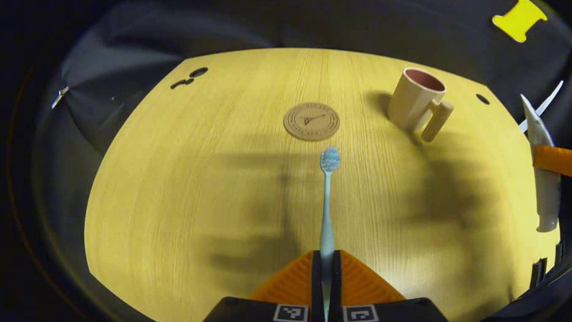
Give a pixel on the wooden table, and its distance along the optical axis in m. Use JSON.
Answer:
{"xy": [181, 188], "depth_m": 0.259}

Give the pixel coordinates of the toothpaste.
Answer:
(542, 175)

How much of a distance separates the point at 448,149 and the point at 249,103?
1.225 feet

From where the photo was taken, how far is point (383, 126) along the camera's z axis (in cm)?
29.6

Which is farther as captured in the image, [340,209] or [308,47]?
[308,47]

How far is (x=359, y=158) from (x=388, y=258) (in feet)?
0.521

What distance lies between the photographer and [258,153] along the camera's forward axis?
0.930 ft

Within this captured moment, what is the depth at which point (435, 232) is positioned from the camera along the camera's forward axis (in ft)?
0.594

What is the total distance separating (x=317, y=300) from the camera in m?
0.072

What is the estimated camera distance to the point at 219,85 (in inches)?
16.19

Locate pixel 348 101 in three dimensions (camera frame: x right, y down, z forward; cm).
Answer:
(11.2, -12.8, 34.2)

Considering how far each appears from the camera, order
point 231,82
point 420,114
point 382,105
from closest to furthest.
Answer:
point 420,114 < point 382,105 < point 231,82

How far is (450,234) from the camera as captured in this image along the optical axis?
17.3cm

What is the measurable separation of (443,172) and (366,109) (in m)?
0.185

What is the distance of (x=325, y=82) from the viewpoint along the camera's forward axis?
0.385 metres

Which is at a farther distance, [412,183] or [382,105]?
[382,105]

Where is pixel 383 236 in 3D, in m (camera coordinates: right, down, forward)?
(0.110, 0.101, 0.193)

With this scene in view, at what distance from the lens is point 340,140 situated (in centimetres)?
28.6

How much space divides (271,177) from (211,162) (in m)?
0.099
